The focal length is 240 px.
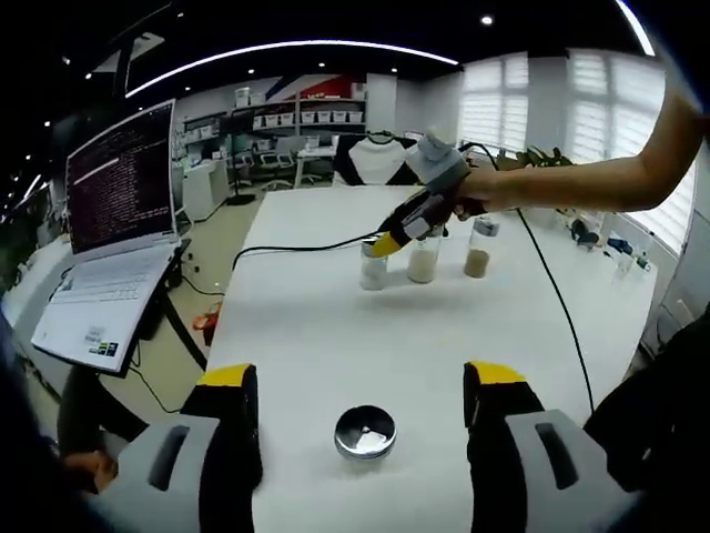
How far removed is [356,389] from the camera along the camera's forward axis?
251mm

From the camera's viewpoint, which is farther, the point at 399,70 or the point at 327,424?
the point at 399,70

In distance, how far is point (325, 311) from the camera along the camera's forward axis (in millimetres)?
365

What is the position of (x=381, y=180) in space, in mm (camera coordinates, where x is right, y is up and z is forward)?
(97, 447, 1188)

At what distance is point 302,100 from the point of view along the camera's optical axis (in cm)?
377.1

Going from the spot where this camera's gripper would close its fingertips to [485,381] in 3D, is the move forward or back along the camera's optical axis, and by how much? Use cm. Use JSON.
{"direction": "back", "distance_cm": 3.9}

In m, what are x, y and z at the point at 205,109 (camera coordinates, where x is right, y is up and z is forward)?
(-3.312, 3.265, 3.255)

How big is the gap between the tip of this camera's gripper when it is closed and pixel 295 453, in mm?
165

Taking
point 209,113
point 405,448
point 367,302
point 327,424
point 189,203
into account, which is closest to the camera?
point 405,448

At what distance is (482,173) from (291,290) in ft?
1.176

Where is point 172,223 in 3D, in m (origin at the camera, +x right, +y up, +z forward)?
(-0.302, 0.065, 0.276)

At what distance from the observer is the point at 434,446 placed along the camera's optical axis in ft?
0.603

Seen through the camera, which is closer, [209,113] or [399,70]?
[209,113]

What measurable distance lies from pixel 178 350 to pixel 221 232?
1720 mm

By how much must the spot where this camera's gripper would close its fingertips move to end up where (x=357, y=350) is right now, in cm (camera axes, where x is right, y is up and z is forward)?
(-0.4, -6.6, 17.8)

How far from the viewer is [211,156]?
3895mm

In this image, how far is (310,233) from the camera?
0.608 m

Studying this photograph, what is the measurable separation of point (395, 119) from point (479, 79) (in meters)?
2.136

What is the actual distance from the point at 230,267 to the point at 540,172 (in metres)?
2.101

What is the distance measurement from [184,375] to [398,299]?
129.0 cm

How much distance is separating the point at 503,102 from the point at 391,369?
12.219 ft

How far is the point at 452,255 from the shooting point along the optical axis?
1.756 feet

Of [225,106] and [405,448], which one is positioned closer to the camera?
[405,448]

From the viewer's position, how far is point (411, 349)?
306mm

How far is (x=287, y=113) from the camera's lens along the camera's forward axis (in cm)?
384.3

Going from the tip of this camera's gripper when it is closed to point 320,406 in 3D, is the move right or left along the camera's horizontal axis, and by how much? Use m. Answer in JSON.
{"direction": "left", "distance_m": 0.046}

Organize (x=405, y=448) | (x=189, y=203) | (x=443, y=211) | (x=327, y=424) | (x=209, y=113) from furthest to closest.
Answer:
(x=209, y=113), (x=189, y=203), (x=443, y=211), (x=327, y=424), (x=405, y=448)
